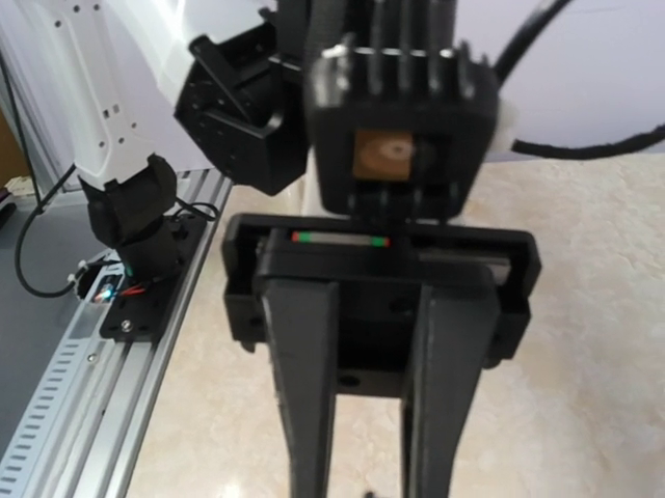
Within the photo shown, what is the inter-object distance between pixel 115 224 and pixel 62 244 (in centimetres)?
23.8

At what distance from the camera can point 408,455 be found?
13.0 centimetres

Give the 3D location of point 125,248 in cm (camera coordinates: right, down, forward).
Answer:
(-20.3, -0.1, 51.5)

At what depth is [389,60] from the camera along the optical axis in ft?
0.277

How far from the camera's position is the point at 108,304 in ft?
1.809

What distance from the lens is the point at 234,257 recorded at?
0.163 meters

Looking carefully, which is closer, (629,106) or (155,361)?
(155,361)

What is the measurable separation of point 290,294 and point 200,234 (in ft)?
1.618

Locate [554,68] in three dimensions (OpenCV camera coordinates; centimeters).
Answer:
(28.2, -22.4, 60.9)

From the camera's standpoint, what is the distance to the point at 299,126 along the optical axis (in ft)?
0.778

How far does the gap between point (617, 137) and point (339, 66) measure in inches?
27.83

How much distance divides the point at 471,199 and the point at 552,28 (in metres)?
0.231

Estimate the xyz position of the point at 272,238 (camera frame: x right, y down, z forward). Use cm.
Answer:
(-1.6, -0.3, 15.8)

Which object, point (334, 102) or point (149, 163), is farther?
point (149, 163)

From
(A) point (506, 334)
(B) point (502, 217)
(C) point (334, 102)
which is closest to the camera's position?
(C) point (334, 102)

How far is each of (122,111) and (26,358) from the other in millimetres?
283

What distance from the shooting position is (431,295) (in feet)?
0.462

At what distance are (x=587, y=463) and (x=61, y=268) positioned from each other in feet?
1.968

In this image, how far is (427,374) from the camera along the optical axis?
0.132 meters

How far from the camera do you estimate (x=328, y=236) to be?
0.160 m

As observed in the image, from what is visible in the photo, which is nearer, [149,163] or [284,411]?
[284,411]

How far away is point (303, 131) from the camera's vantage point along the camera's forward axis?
24.0 centimetres

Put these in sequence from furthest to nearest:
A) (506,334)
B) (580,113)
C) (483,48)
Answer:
(580,113) > (483,48) > (506,334)
